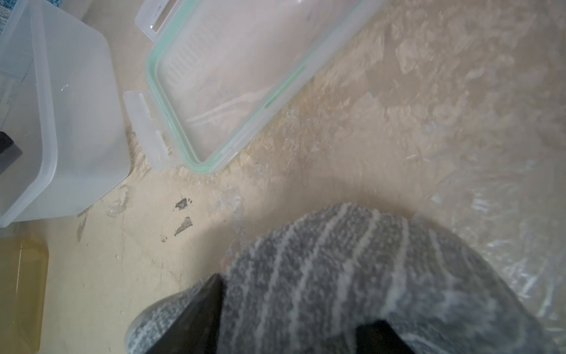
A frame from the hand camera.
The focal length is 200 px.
fingers to the green seal at x=229, y=77 forward along the approach axis (millimetres): 118
Up/down (gripper camera) from the tool axis to the green seal at x=229, y=77: up
the green seal at x=229, y=77 horizontal side vs hand: left
